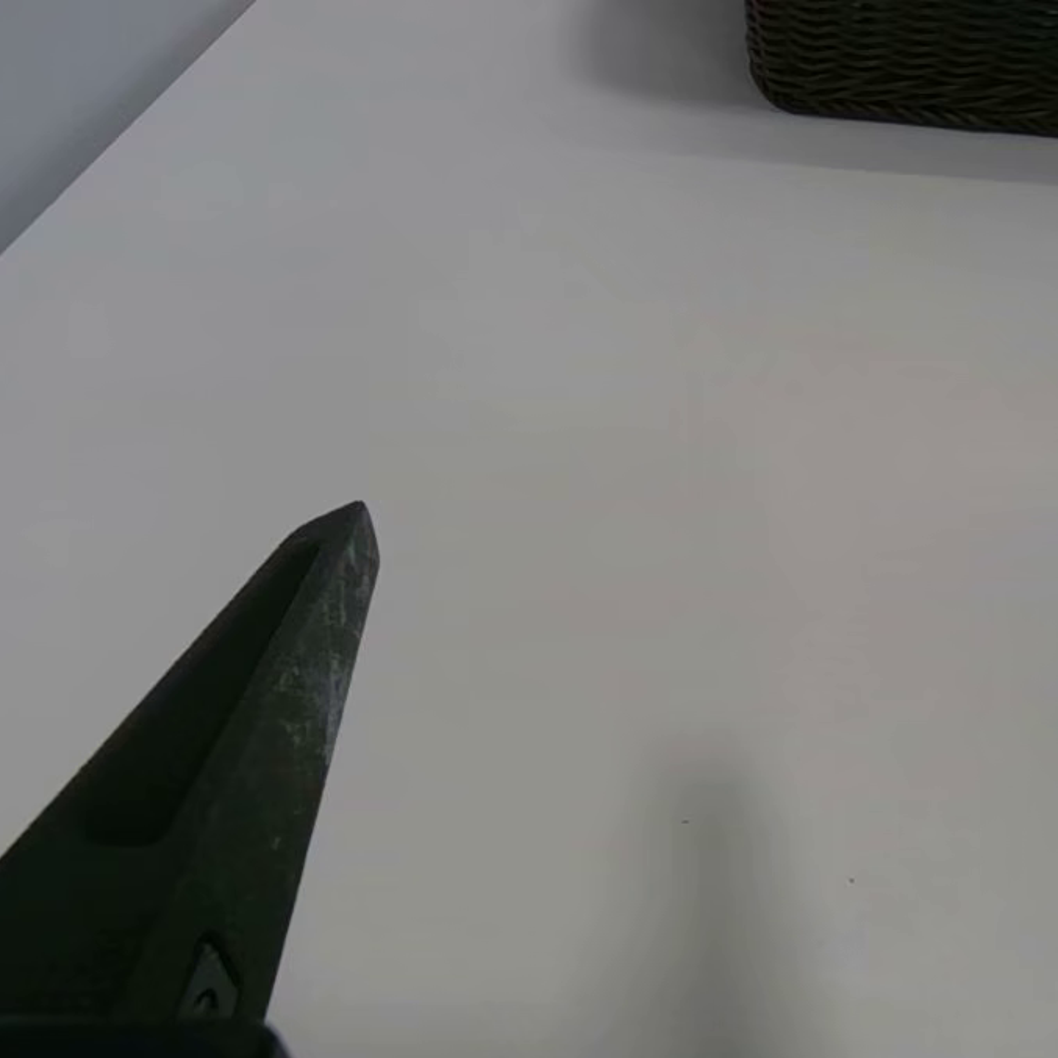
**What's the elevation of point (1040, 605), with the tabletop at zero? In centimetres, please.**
0.0

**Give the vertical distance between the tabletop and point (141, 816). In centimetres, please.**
10.5

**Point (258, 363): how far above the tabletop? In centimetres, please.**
0.0

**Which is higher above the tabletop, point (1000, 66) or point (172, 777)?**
point (172, 777)

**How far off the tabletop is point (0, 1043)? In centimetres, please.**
11.2

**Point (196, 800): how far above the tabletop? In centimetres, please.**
10.6

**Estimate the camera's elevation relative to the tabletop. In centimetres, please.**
17.4

